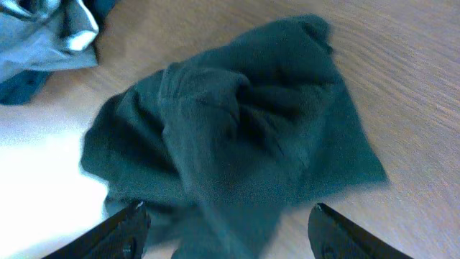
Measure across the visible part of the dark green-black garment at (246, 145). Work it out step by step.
True size: about 23.1 cm
Endpoints: (118, 200), (351, 102)
Apparent size = sqrt((351 - 118)^2 + (200 - 102)^2) = 253 px
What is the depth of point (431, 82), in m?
0.205
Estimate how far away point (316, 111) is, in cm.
18.9
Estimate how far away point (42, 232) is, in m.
0.315
